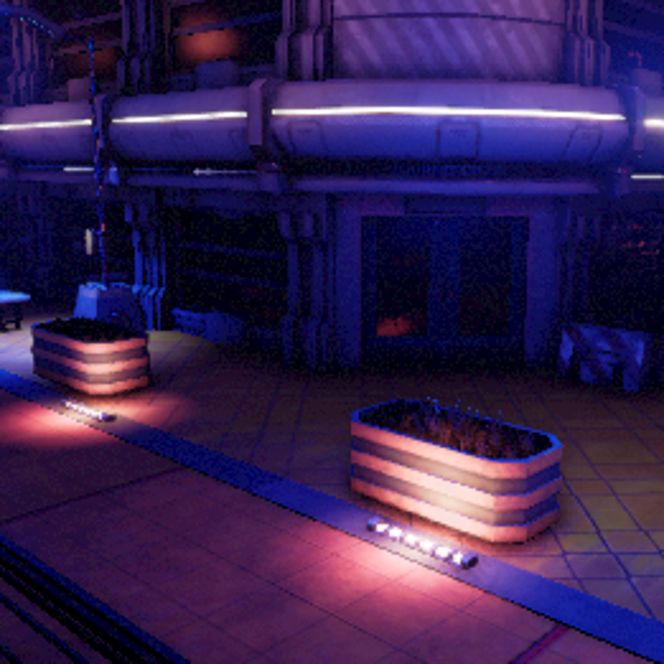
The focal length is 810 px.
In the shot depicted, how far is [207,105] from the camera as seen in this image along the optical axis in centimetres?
1396

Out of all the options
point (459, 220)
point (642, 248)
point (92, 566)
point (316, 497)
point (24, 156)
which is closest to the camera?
point (92, 566)

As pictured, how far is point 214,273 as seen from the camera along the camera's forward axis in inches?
650

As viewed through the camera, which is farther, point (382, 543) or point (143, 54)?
point (143, 54)

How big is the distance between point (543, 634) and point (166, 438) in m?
5.93

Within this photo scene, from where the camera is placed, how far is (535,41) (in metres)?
12.6

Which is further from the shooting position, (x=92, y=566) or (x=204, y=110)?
(x=204, y=110)

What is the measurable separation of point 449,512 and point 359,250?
674 centimetres

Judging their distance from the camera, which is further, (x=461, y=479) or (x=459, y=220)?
(x=459, y=220)

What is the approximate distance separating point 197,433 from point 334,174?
181 inches

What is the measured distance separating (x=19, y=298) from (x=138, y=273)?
7.73ft

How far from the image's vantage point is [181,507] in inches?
335

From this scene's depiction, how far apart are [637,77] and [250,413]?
938 centimetres

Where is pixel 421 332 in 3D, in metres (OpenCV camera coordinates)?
(1.60, -0.01, 13.95)

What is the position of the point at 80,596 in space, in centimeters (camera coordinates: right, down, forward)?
(-123, 132, 428)

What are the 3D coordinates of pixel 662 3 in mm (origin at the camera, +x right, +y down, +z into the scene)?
(6640, -6561, 15453)

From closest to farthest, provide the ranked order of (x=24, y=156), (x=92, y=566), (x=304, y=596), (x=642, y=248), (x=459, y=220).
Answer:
(x=304, y=596)
(x=92, y=566)
(x=459, y=220)
(x=642, y=248)
(x=24, y=156)

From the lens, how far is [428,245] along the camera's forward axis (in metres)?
13.6

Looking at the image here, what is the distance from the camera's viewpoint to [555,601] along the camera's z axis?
6358mm

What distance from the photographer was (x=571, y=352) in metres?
13.0

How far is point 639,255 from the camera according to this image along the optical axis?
16.2 metres

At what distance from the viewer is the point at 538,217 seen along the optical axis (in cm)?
1335

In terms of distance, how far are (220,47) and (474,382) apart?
795 centimetres
